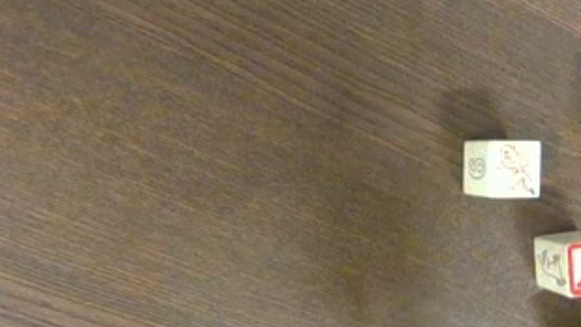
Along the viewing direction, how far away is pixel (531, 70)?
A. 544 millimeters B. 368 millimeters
B. 368 millimeters
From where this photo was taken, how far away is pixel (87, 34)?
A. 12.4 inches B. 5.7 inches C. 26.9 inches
A. 12.4 inches
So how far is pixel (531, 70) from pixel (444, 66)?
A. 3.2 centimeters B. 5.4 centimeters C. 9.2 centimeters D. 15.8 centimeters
B. 5.4 centimeters
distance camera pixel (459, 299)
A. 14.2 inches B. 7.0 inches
A. 14.2 inches
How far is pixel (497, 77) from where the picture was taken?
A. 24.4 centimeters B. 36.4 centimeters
B. 36.4 centimeters
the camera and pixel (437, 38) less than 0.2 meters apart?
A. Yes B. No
B. No
